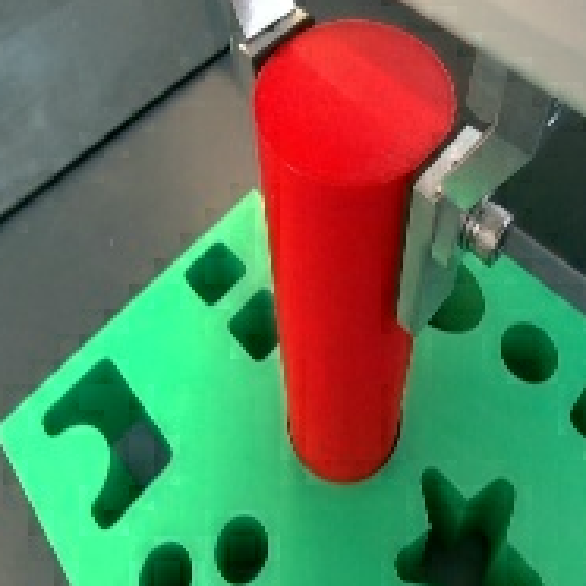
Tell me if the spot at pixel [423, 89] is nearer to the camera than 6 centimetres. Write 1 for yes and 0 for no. 0
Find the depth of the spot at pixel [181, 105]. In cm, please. about 44.2 centimetres
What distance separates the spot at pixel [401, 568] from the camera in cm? about 19.8 centimetres
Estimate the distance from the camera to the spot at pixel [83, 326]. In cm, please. about 33.2 centimetres
